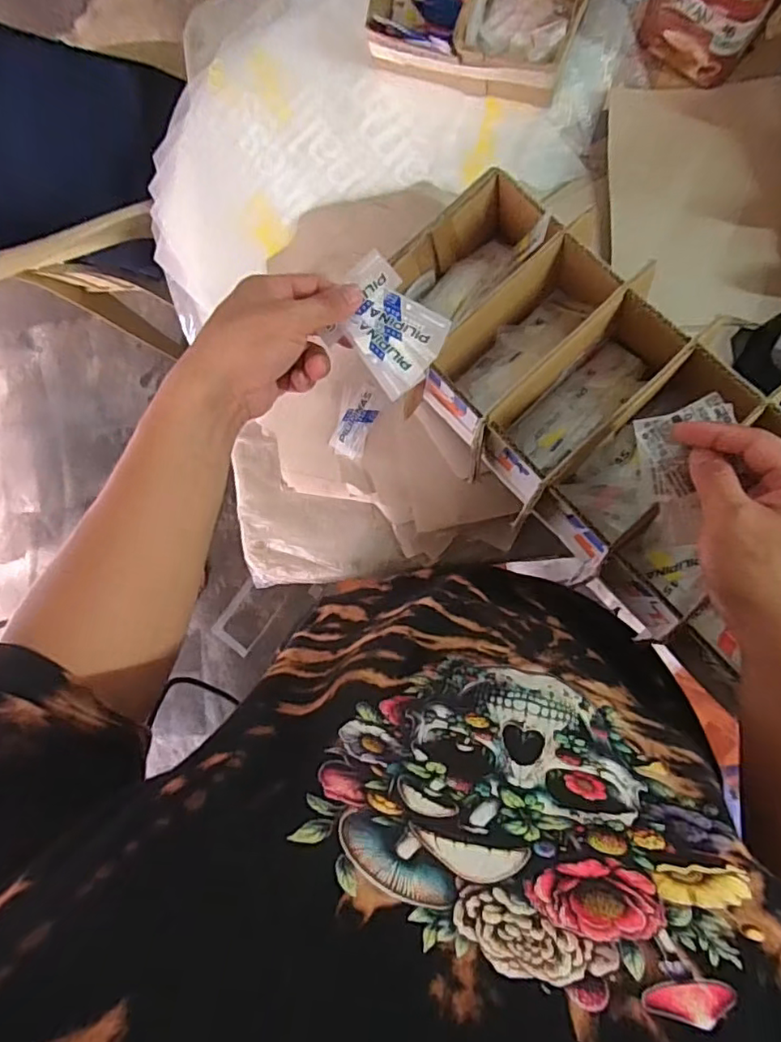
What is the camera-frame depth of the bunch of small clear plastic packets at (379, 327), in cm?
40.5
